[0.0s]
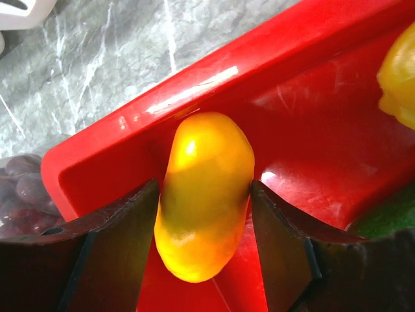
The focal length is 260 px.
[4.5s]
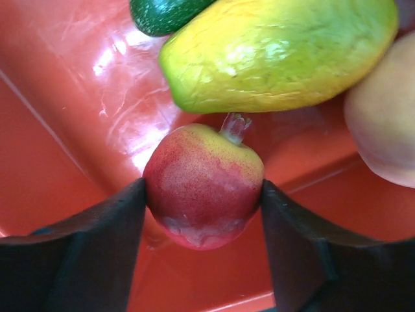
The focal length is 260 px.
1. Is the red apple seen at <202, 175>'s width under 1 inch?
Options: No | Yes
No
